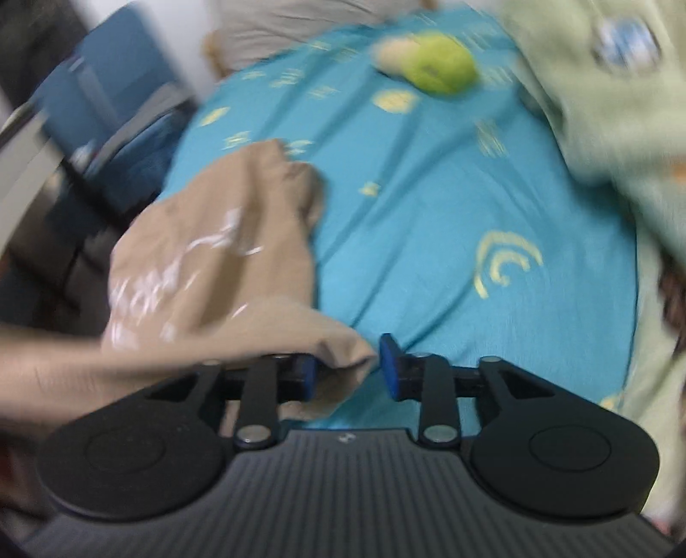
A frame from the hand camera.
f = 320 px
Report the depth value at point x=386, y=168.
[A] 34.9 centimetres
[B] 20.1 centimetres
[A]

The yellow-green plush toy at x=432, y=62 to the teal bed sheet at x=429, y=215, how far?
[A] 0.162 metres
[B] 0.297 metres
[B]

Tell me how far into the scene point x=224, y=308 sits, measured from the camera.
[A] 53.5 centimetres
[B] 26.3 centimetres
[B]

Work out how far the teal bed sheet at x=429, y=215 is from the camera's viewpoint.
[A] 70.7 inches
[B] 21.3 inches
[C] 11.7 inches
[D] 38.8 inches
[C]

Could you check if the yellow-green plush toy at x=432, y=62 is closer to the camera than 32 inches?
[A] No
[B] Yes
[B]

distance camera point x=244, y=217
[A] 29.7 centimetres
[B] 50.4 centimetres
[A]

